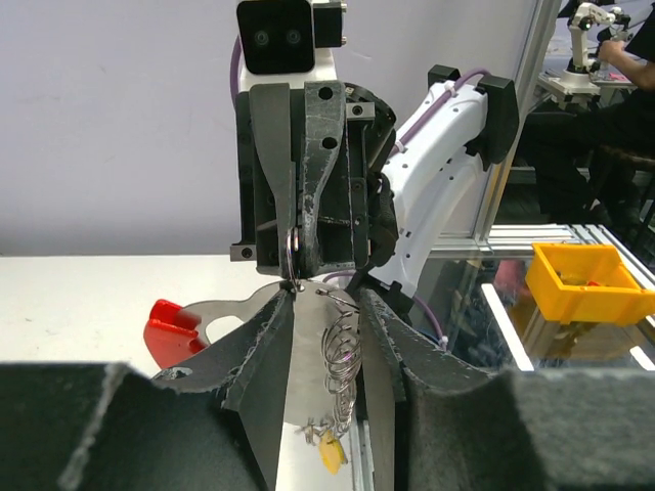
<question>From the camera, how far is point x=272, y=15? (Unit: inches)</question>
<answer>It's roughly 8.4 in from the lens.</answer>
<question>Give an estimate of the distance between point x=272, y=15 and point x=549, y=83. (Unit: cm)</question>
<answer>190.5 cm</answer>
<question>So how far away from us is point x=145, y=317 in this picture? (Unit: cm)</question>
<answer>Depth: 63.8 cm.</answer>
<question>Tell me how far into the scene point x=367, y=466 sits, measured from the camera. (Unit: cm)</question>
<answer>45.8 cm from the camera.</answer>
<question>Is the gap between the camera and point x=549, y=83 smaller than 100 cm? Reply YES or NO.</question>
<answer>NO</answer>
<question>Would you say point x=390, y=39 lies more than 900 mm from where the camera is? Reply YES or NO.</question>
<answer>NO</answer>
